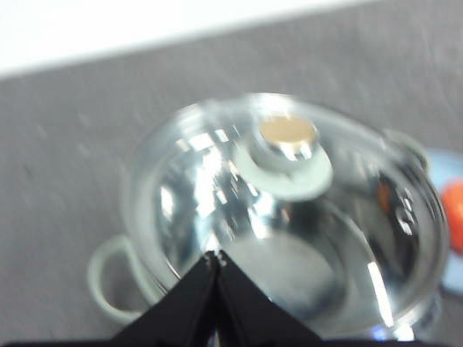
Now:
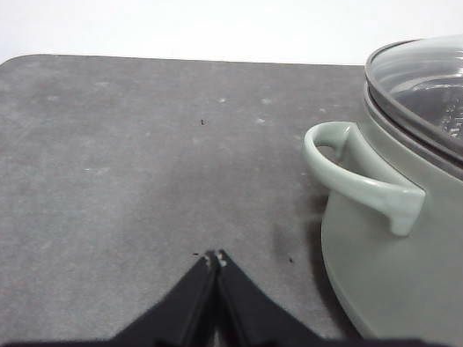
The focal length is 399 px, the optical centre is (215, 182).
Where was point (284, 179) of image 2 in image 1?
[116, 219]
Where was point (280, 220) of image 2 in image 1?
[118, 268]
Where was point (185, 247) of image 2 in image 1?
[43, 329]
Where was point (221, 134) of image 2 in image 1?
[50, 181]
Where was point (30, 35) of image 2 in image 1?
out of view
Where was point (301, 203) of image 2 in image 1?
hidden
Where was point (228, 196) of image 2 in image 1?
[70, 258]
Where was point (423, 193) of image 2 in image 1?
hidden
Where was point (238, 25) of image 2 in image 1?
[33, 34]
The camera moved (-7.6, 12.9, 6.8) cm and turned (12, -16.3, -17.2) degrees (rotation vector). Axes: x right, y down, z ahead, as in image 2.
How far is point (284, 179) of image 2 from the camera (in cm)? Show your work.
In image 1: (116, 219)
Lens distortion: small
With the camera's turn undone = (116, 219) rotated by (-12, 16.3, 17.2) degrees = (210, 288)
Shift in y = 288 - 179 = 109 px
Pixels from centre = 288 - 182 = 106 px
Depth = (focal length × move down - pixels from centre × move ahead) / shift = (399 × 12.9 - 106 × 6.8) / 109 = (5147.1 - 720.8) / 109 = 4426.3 / 109 = 40.6 cm
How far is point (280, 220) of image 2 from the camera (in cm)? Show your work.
In image 1: (118, 268)
Lens distortion: small
With the camera's turn undone = (118, 268) rotated by (-12, 16.3, 17.2) degrees = (195, 338)
Shift in y = 338 - 220 = 118 px
Pixels from centre = 338 - 182 = 156 px
Depth = (focal length × move down - pixels from centre × move ahead) / shift = (399 × 12.9 - 156 × 6.8) / 118 = (5147.1 - 1060.8) / 118 = 4086.3 / 118 = 34.6 cm
